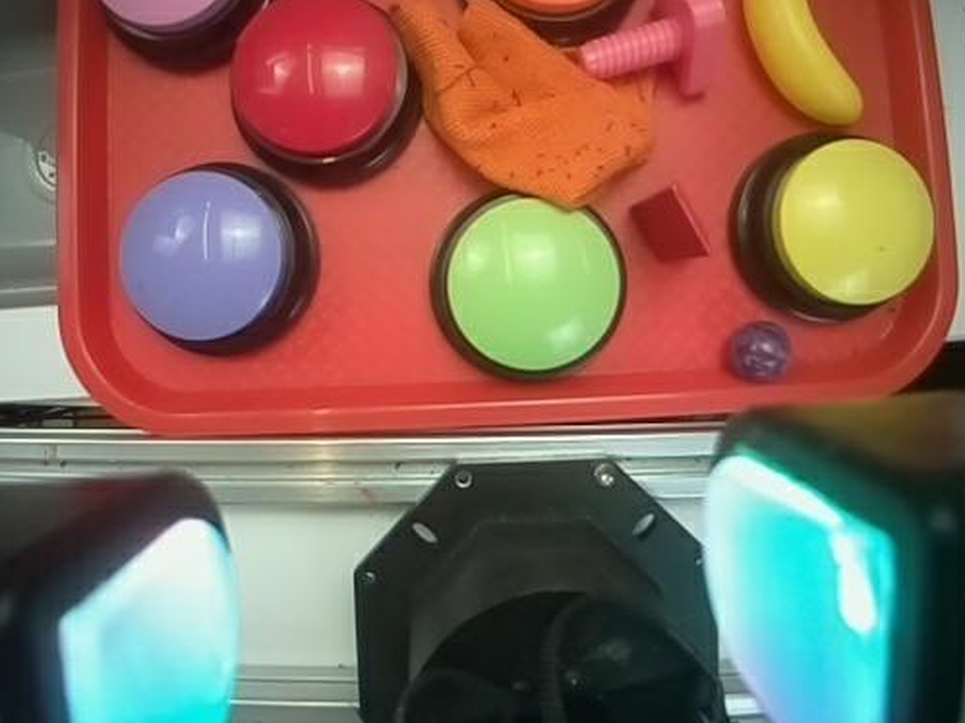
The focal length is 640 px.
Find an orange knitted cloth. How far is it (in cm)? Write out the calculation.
Pixel: (544, 130)
Endpoints: (409, 55), (644, 159)
Apparent span = sqrt((644 - 409)^2 + (159 - 55)^2) = 257 px
True span: about 10.9 cm
Depth = focal length * true span / apparent span = 640 * 10.9 / 257 = 27.1 cm
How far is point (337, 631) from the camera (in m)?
0.294
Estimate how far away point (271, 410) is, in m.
0.289
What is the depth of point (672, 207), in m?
0.243
